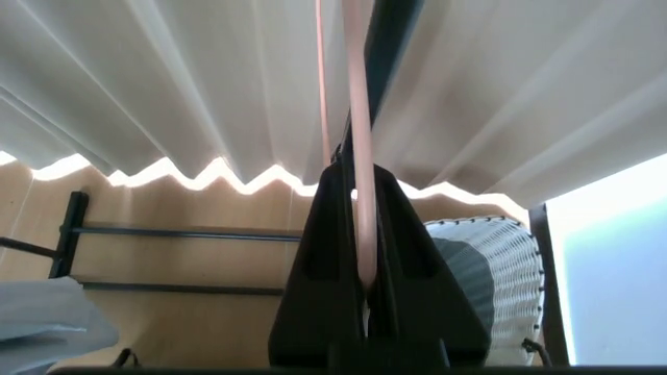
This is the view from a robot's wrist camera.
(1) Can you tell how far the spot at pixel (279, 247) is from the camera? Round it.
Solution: 102 centimeters
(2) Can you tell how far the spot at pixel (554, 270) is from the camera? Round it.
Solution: 103 centimeters
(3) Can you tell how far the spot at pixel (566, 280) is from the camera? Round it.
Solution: 99 centimeters
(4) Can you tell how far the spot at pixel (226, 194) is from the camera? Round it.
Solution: 105 centimeters
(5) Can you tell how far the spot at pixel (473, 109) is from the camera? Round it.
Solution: 75 centimeters
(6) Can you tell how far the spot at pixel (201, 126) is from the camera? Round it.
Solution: 78 centimeters
